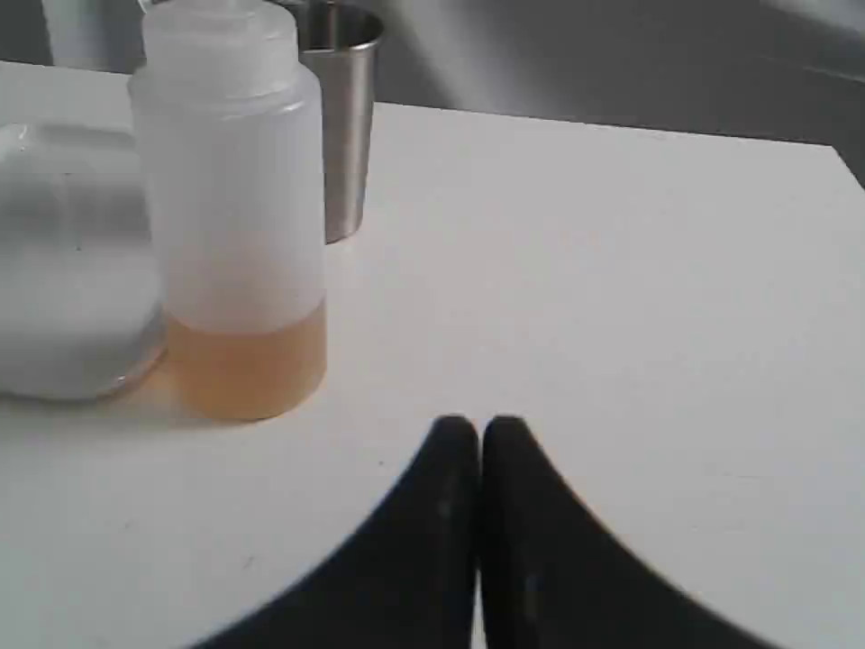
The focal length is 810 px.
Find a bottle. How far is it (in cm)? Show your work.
Location: (224, 91)
Endpoints: (151, 218), (322, 195)
Apparent size = sqrt((322 - 151)**2 + (218 - 195)**2) = 173 px
True size ~ 6.6 cm
Distance from the camera = focal length * true size / apparent size = 810 * 6.6 / 173 = 30.9 cm
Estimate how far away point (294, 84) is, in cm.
30.3
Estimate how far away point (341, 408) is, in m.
0.38
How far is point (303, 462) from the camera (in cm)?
34.7
